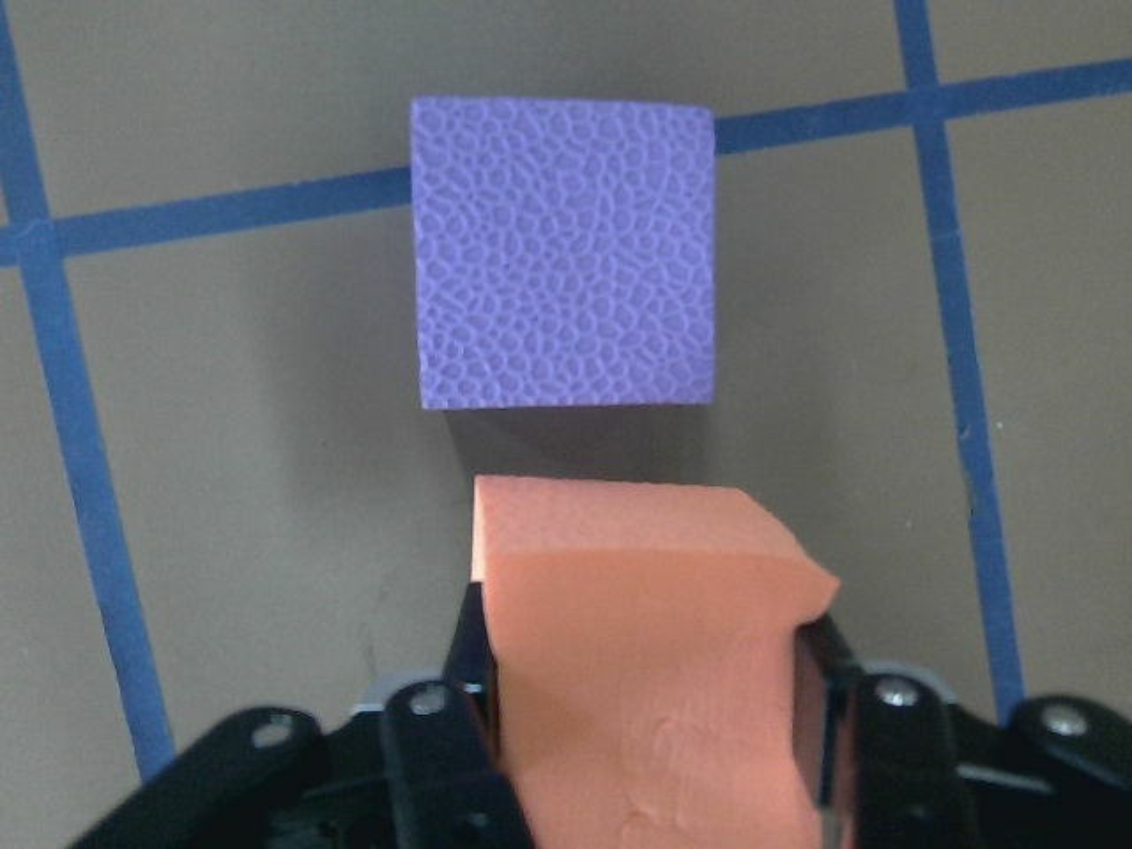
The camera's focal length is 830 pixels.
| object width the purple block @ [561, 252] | 5.8 cm |
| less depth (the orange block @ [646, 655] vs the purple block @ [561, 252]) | The orange block |
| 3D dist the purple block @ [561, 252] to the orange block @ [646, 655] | 7.9 cm |
